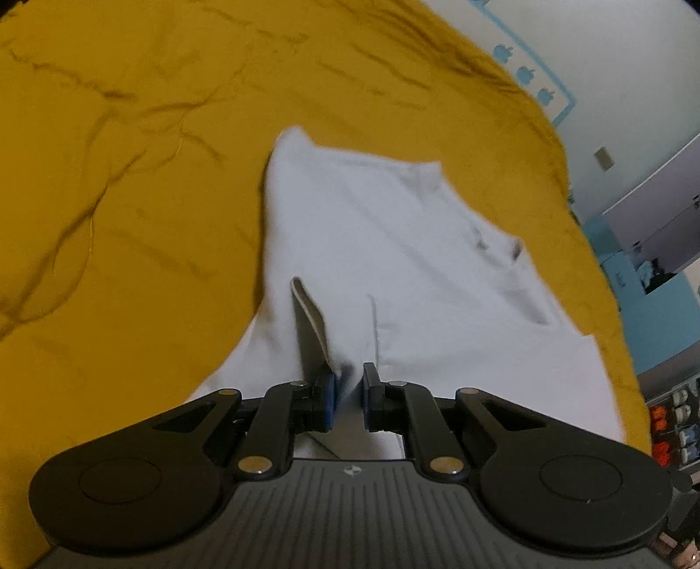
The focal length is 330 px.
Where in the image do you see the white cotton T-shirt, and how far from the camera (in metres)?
(394, 263), 0.251 metres

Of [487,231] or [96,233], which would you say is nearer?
[96,233]

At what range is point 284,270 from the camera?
0.18 meters

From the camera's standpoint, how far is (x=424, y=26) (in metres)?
1.04

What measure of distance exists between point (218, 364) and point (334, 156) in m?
0.22

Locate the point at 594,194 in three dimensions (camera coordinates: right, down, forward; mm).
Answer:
(1742, -711, 1803)

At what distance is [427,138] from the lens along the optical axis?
1.649ft

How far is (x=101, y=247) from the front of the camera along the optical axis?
135 mm

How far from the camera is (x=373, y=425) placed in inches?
4.04

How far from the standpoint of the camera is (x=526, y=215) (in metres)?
0.60

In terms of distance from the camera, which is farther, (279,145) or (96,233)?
(279,145)

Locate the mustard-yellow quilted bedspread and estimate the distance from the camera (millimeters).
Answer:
(110, 197), 148 millimeters

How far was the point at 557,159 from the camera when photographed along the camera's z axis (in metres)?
1.33

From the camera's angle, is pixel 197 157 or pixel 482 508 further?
pixel 197 157

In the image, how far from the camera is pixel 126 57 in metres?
0.20

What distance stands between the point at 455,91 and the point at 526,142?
1.528 ft

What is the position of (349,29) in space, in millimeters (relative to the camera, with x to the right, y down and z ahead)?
(-8, -805, 761)

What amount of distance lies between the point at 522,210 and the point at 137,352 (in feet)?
2.25

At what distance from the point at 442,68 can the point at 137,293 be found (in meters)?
1.47
